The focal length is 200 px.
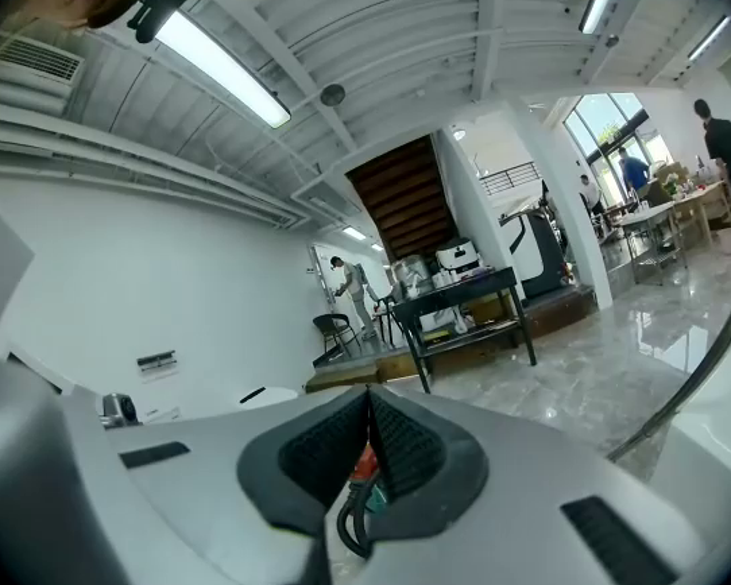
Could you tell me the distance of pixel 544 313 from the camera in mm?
1684

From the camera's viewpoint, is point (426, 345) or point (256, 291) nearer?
point (426, 345)

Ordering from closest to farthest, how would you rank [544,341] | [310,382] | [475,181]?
[544,341] → [475,181] → [310,382]

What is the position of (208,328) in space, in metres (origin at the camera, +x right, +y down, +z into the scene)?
(-1.428, 0.336, 1.588)

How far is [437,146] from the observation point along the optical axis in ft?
7.825

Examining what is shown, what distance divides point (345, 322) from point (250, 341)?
58.09 inches

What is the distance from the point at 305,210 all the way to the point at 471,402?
325.1 cm

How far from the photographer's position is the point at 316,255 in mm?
3789

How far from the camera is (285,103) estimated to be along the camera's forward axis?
4.416ft

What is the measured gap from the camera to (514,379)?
131.7 centimetres

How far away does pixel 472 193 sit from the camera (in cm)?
208.9

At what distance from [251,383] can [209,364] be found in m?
0.463

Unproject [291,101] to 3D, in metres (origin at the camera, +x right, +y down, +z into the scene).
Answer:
(-0.670, -1.704, 1.353)

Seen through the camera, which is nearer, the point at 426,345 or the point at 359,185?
the point at 426,345

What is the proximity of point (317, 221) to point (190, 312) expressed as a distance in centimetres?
287.2

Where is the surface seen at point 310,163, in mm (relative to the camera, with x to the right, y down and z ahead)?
(-720, -1676, 2339)

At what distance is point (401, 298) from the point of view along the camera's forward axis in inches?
114.13

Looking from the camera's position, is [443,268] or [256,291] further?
[443,268]

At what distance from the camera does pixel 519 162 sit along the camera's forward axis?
5.854 meters

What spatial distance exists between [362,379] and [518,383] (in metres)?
1.515

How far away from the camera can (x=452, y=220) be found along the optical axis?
348.0 centimetres

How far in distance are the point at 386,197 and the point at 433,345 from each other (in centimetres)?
230.5

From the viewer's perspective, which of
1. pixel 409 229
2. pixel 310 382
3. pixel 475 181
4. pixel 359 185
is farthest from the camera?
pixel 409 229
